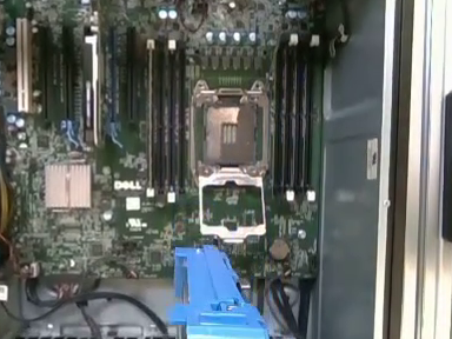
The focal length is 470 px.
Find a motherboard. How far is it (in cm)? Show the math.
Position in the image: (158, 102)
Edge pixels: (4, 120), (320, 122)
Size in the image = sqrt((320 - 4)**2 + (122 - 120)**2) = 316 px
True size ~ 31.0 cm
Distance = focal length * true size / size in the image = 470 * 31.0 / 316 = 46.1 cm
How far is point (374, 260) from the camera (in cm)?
34.1
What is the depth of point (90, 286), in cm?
48.3
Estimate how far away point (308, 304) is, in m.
0.501
